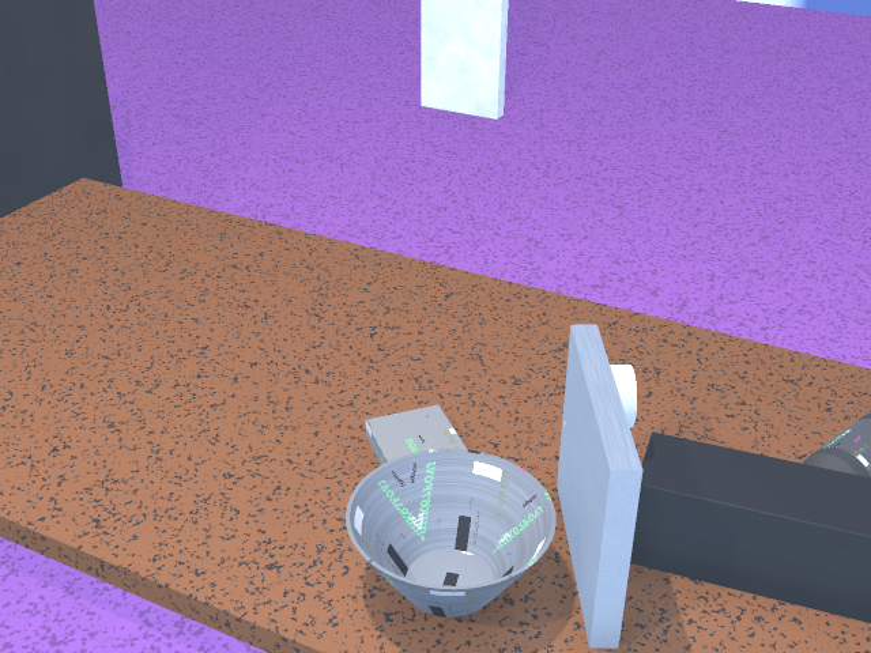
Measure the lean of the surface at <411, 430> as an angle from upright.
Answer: around 90°
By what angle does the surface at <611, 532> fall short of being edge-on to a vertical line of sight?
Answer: around 0°
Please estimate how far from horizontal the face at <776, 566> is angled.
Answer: around 90°
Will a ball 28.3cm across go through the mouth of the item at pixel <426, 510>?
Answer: no
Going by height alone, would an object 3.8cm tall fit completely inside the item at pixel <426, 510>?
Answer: yes
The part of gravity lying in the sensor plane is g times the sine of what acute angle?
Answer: around 59°
